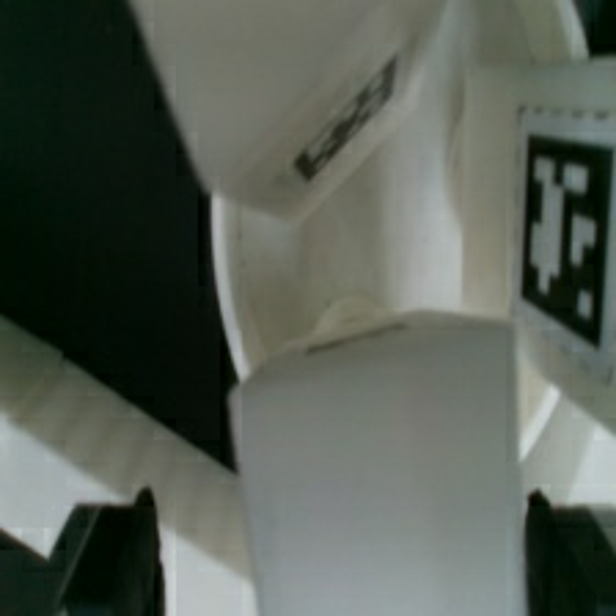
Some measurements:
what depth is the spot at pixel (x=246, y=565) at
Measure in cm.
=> 13.4 cm
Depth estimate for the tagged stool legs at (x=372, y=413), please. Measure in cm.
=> 5.2 cm
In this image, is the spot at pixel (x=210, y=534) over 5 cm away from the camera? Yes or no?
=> Yes
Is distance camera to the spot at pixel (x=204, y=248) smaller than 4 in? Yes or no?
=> No
